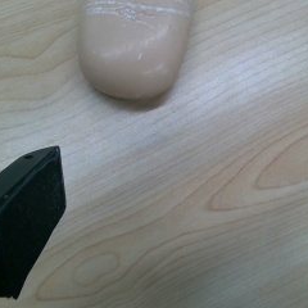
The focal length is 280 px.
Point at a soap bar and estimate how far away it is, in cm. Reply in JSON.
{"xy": [134, 44], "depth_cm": 13.2}
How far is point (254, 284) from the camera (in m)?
0.144
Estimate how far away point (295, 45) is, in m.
0.164
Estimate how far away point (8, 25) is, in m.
0.159
